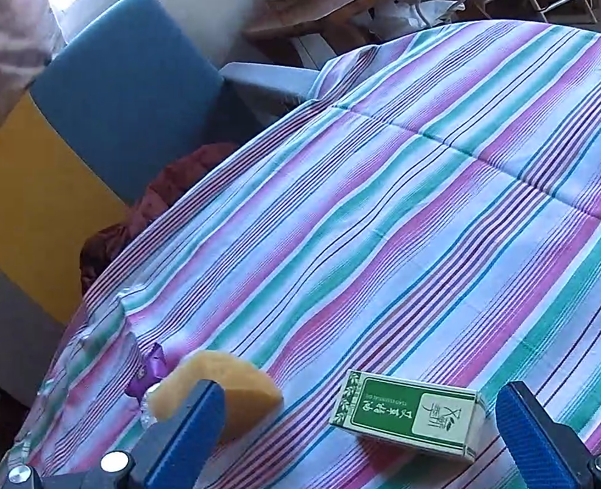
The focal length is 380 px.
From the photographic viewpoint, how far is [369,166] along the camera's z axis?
0.322 m

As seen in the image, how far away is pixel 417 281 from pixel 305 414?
0.359 feet

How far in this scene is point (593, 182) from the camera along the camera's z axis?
193mm

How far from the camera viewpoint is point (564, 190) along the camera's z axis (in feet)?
0.670

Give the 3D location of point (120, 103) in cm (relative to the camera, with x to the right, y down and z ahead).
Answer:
(-43.1, -33.3, 76.8)

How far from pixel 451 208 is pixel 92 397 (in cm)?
40.8

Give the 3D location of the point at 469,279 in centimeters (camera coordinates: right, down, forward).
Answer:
(10.1, 2.0, 20.8)

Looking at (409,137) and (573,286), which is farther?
(409,137)

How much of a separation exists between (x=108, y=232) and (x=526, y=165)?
647mm

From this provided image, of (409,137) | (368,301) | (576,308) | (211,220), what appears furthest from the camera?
(211,220)

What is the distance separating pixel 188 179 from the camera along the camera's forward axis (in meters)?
0.687

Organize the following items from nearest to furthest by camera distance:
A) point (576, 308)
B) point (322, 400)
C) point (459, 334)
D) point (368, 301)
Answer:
point (576, 308), point (459, 334), point (322, 400), point (368, 301)

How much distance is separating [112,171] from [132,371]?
0.624m

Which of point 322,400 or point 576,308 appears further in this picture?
point 322,400

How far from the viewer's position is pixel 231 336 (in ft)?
0.949

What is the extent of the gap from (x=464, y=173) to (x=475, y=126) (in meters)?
0.060

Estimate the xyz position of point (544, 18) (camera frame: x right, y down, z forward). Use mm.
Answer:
(901, -935, 1046)

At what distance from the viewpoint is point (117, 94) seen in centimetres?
76.0

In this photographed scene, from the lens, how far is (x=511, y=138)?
25.4 centimetres

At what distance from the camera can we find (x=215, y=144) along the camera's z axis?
0.751m

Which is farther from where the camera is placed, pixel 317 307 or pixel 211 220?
pixel 211 220

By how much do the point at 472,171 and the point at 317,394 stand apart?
19.3 cm

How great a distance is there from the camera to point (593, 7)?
1.084 m
